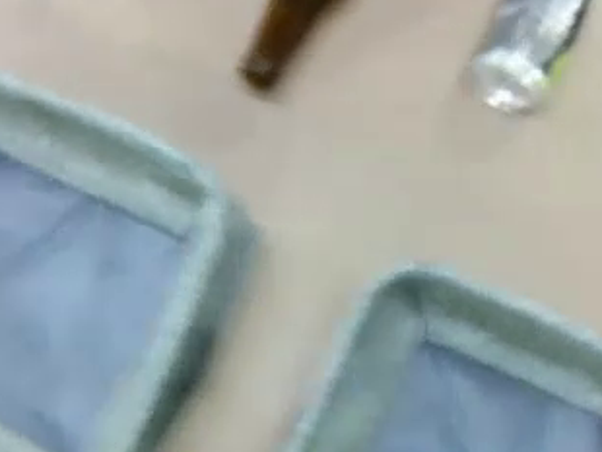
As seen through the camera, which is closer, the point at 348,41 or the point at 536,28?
the point at 536,28

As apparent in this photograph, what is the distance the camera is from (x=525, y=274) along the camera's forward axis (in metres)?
0.434

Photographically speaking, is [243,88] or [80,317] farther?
[243,88]

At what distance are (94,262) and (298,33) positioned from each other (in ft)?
0.647

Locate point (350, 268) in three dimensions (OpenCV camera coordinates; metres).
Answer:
(0.031, 0.026, 0.438)

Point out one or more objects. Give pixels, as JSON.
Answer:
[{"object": "CAN basket", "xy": [426, 295]}]

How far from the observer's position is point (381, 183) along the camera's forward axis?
0.453 m

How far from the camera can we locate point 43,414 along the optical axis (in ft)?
1.365

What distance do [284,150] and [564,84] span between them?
7.97 inches

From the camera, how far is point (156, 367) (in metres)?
0.325

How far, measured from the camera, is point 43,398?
419 mm

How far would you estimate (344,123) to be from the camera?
465mm

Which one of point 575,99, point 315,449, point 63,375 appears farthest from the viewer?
point 575,99

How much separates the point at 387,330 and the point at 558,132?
0.630 ft

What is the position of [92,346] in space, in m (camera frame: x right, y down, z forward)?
(-0.131, 0.074, 0.426)

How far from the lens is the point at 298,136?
18.23 inches

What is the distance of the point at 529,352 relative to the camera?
38.5 cm
